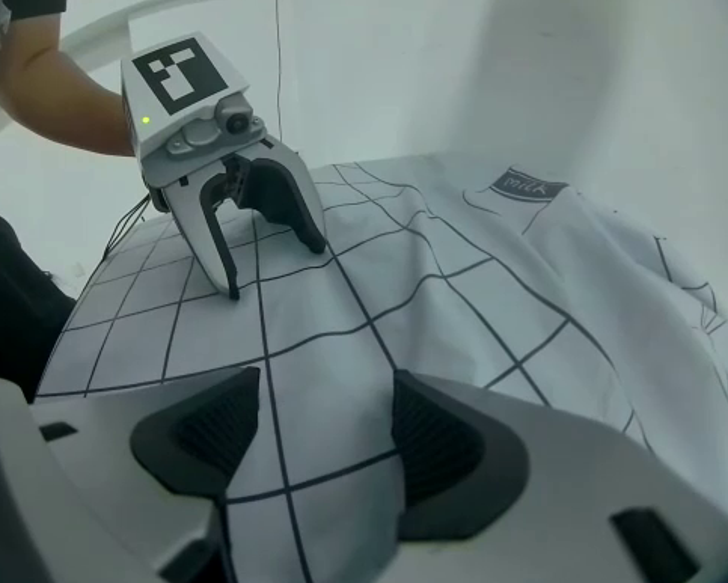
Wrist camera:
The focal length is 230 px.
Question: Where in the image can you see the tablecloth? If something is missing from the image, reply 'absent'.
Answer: [451, 285]

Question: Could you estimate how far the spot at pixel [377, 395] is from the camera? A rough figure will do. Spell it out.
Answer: Eleven centimetres.

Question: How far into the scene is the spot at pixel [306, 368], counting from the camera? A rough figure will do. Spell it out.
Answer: Twelve centimetres.

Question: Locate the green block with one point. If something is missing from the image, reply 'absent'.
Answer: absent

